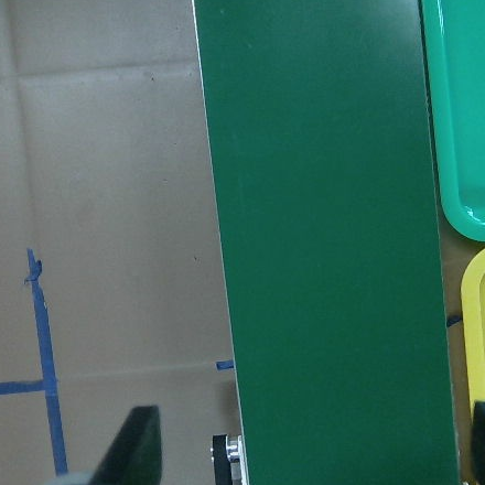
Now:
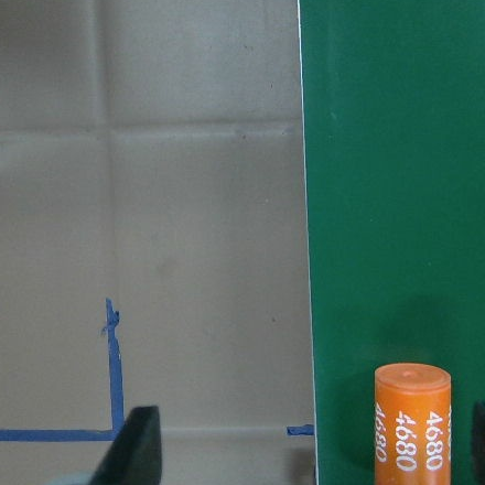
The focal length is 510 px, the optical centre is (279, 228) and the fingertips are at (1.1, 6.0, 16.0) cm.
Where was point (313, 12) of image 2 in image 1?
out of view
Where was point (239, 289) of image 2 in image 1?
[160, 230]
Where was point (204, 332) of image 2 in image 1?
[128, 275]
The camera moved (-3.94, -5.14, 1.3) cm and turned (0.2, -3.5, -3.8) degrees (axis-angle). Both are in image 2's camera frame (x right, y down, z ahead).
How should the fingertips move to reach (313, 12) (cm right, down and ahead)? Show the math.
Match in image 1: out of view, so can't triangulate
Estimated depth ≈ 31.9 cm
Right of the camera = (x - centre x) × depth / focal length = (313 - 279) × 31.9 / 510 = 2.1 cm
Down from the camera = (y - centre y) × depth / focal length = (12 - 228) × 31.9 / 510 = -13.5 cm
Offset = (right, down, depth) - fingertips = (2.1, -13.5, 31.9) - (1.1, 6.0, 16.0) = (1.0, -19.5, 15.9) cm
Between the fingers? no
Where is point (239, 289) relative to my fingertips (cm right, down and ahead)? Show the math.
Match in image 1: (160, 230)
Lens distortion: small
Corrected for the turn = (160, 230) rotated by (-0.2, 3.5, 3.8) degrees = (192, 225)
Disparity in y = 225 - 289 = -64 px
Pixels from centre = 225 - 228 = -3 px
Depth = (focal length × move down - pixels from centre × move ahead) / disparity = (510 × (-5.14) - (-3) × 1.3) / (-64) = (-2621.4 - (-3.9)) / (-64) = -2617.5 / (-64) = 40.9 cm
Right of the camera = (x - centre x) × depth / focal length = (239 - 279) × 40.9 / 510 = -3.2 cm
Down from the camera = (y - centre y) × depth / focal length = (289 - 228) × 40.9 / 510 = 4.9 cm
Offset = (right, down, depth) - fingertips = (-3.2, 4.9, 40.9) - (1.1, 6.0, 16.0) = (-4.3, -1.1, 24.9) cm
Between the fingers? no
